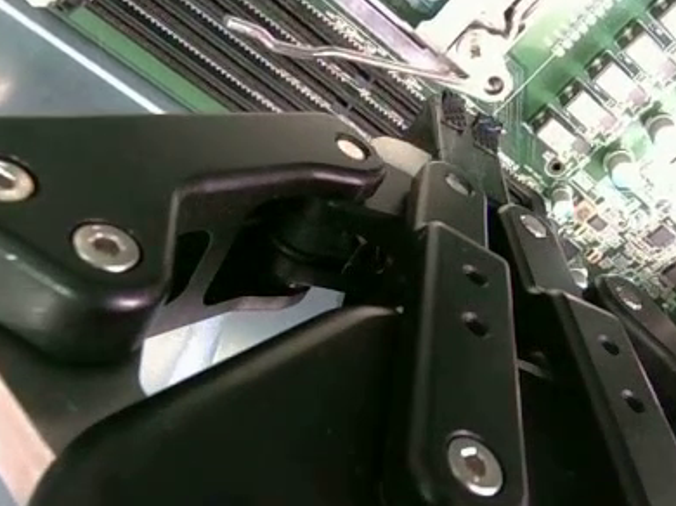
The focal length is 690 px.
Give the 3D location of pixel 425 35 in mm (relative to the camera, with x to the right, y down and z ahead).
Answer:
(22, -55, 178)

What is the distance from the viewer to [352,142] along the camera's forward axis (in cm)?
12.7

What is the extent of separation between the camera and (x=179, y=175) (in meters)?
0.095

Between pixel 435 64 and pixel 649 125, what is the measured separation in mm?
63

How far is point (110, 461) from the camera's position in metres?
0.061

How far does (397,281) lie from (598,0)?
0.110 meters

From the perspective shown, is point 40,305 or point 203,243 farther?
point 203,243

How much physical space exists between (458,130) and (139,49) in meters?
0.094

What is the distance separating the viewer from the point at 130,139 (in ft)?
0.317

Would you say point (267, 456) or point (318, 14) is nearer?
point (267, 456)

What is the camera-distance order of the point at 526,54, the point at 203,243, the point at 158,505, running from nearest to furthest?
1. the point at 158,505
2. the point at 203,243
3. the point at 526,54

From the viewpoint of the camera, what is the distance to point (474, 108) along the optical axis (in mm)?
192

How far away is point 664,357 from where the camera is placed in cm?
11.4

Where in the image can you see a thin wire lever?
[351,56]

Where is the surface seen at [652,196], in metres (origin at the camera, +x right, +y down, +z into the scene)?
(0.096, -0.017, 0.204)

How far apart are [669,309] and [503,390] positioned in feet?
0.568

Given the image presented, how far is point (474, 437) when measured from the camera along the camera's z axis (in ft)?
0.238

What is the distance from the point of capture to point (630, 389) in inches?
3.67
